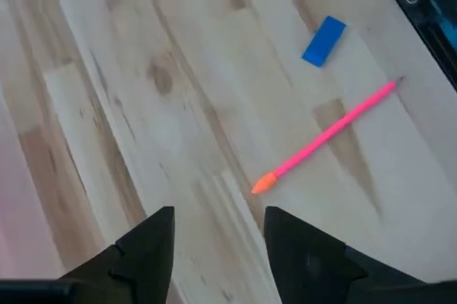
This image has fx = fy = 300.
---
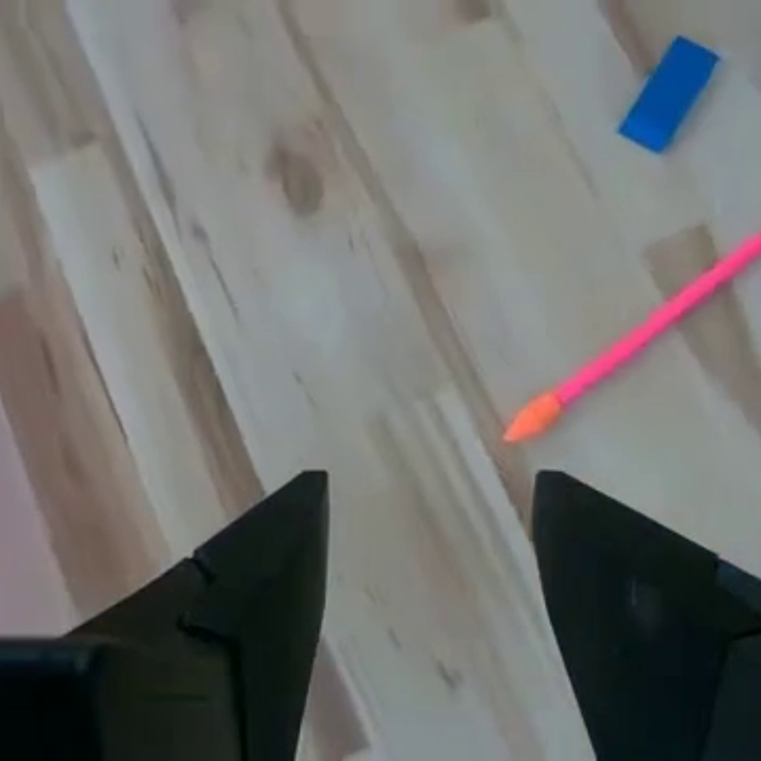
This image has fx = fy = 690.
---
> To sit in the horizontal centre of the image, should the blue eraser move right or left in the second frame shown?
left
